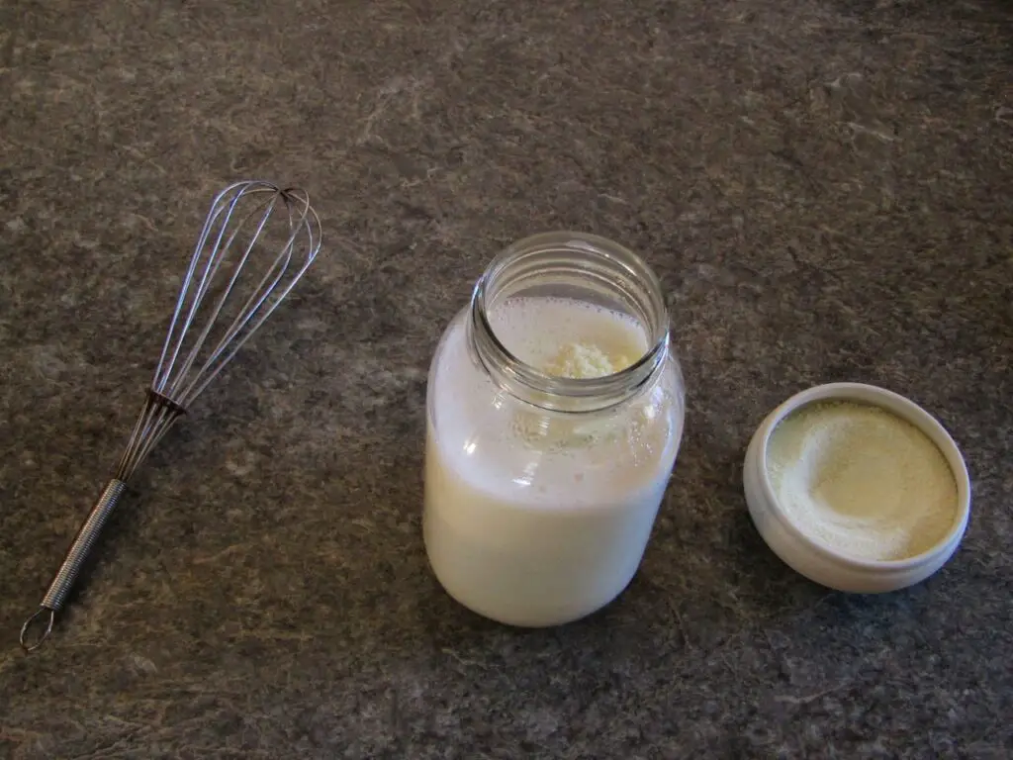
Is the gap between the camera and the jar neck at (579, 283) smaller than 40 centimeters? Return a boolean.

False

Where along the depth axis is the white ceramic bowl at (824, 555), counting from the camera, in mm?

766 millimeters

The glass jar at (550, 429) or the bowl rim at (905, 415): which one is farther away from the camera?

The bowl rim

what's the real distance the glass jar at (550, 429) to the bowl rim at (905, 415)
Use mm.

211 millimeters

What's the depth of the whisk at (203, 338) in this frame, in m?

0.839 meters

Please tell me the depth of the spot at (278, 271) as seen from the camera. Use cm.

88.4 centimeters

